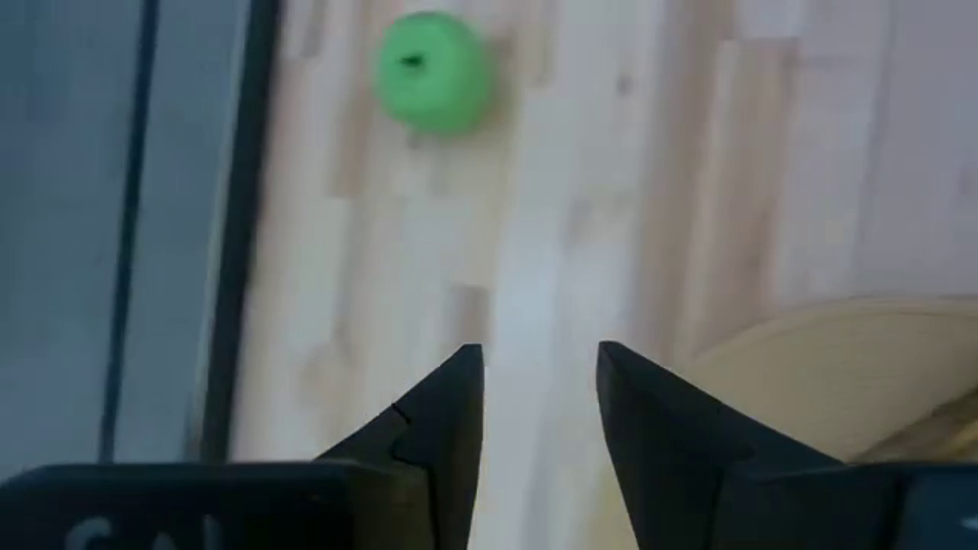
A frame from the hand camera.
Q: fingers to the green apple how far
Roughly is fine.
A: around 25 centimetres
